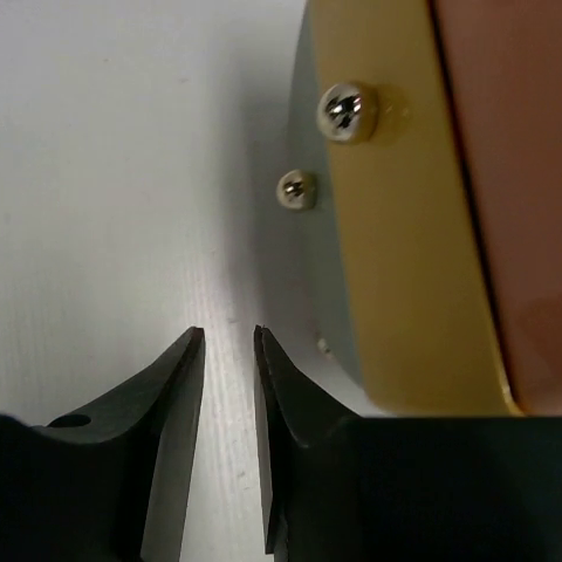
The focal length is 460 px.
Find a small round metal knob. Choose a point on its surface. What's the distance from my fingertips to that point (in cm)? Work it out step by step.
Where the fingertips would meet: pixel (227, 339), depth ≈ 14.9 cm
Small round metal knob: pixel (349, 105), depth ≈ 16.2 cm
Ahead = object depth − fingertip depth = 16.2 − 14.9 = 1.3 cm
Right of the fingertips ≈ 4.2 cm
Down from the fingertips ≈ -8.1 cm
Total distance = √(ahead² + right² + down²) = √(1.3² + 4.2² + (-8.1)²) = 9.2 cm
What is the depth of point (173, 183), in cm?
29.4
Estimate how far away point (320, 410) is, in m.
0.083
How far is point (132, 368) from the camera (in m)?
0.265
